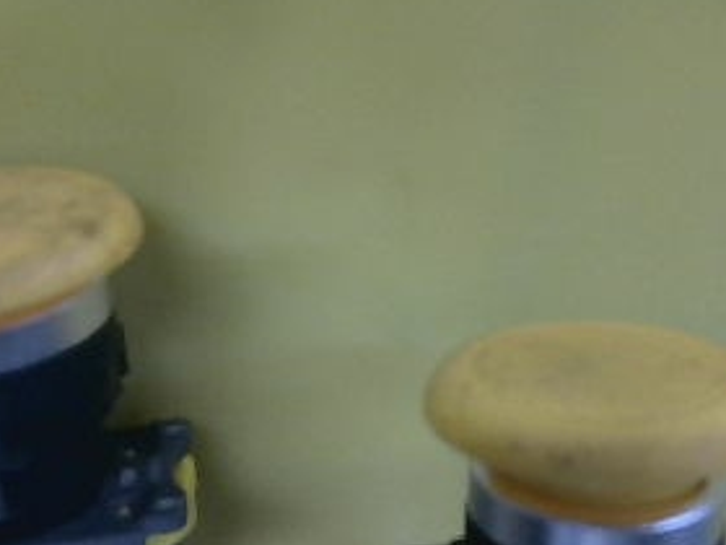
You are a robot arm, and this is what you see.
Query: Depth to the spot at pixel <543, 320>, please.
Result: 17.9 centimetres
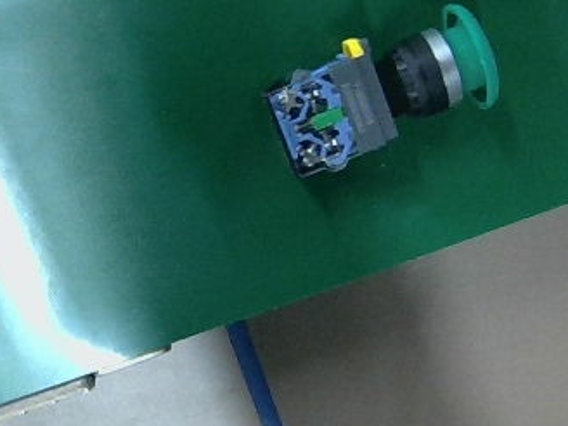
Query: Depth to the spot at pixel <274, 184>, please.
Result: 31.1 centimetres
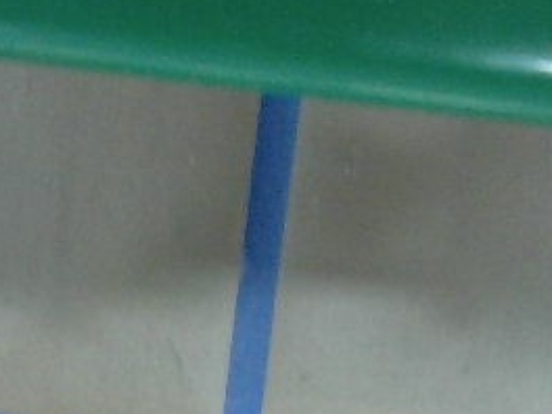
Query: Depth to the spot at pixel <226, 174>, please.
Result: 24.3 centimetres
